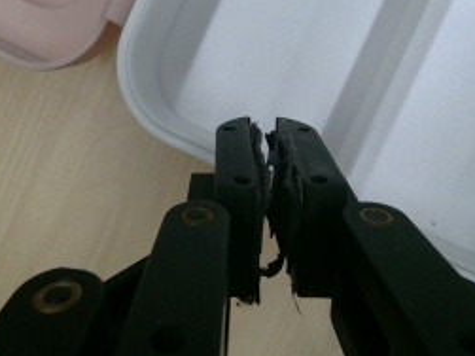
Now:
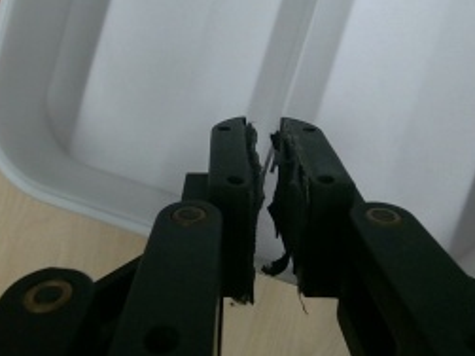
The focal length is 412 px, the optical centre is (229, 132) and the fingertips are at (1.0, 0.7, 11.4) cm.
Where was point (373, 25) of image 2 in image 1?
[466, 28]
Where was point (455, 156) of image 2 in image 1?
out of view
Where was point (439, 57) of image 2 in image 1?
out of view
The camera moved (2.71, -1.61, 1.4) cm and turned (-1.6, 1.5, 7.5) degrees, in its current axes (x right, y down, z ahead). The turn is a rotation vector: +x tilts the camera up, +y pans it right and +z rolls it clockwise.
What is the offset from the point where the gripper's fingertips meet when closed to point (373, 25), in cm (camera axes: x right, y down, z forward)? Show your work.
Same point in image 1: (466, 28)
Lens distortion: small
Without the rotation = (466, 28) rotated by (1.6, -1.5, -7.5) degrees = (438, -12)
Shift in x = 438 - 373 = 65 px
Pixels from centre = 438 - 229 = 209 px
Depth = (focal length * move right - pixels from centre * move ahead) / shift = (412 * 2.71 - 209 * 1.4) / 65 = (1116.52 - 292.6) / 65 = 823.92 / 65 = 12.7 cm
Right of the camera = (x - centre x) * depth / focal length = (373 - 229) * 12.7 / 412 = 4.4 cm
Down from the camera = (y - centre y) * depth / focal length = (25 - 132) * 12.7 / 412 = -3.3 cm
Offset = (right, down, depth) - fingertips = (4.4, -3.3, 12.7) - (1.0, 0.7, 11.4) = (3.4, -4.0, 1.3) cm
Between the fingers? no
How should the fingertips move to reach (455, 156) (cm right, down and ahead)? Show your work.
Same point in image 1: out of view, so can't triangulate
Depth: about 12.6 cm
Right of the camera = (x - centre x) * depth / focal length = (455 - 229) * 12.6 / 412 = 6.9 cm
Down from the camera = (y - centre y) * depth / focal length = (156 - 132) * 12.6 / 412 = 0.7 cm
Offset = (right, down, depth) - fingertips = (6.9, 0.7, 12.6) - (1.0, 0.7, 11.4) = (5.9, 0.0, 1.2) cm
Between the fingers? no
